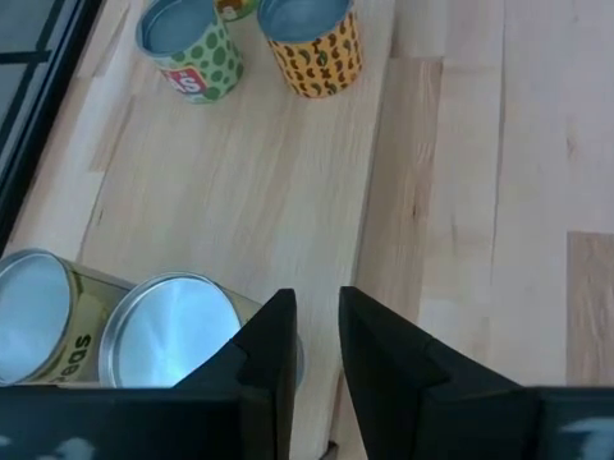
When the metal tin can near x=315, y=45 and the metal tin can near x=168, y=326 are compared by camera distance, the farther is the metal tin can near x=315, y=45.
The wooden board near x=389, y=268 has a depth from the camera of 29.7 centimeters.
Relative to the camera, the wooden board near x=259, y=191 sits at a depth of 29.9 centimeters.
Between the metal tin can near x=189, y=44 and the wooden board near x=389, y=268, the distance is 21.3 centimeters.
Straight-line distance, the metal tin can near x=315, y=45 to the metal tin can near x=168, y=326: 19.4 centimeters.
